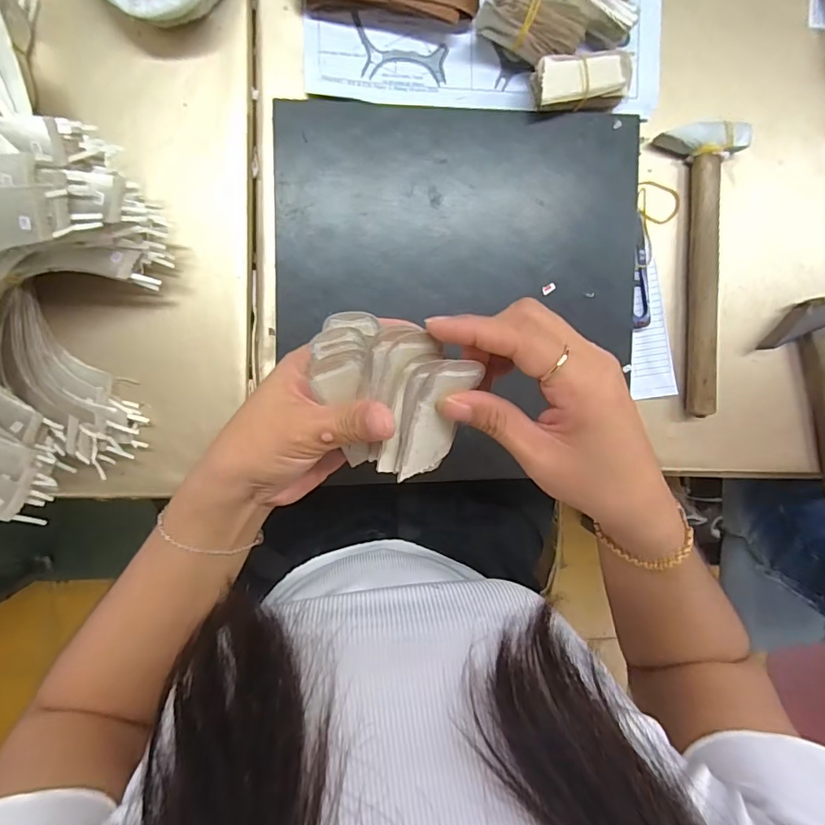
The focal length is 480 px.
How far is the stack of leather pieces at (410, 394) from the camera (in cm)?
24.0
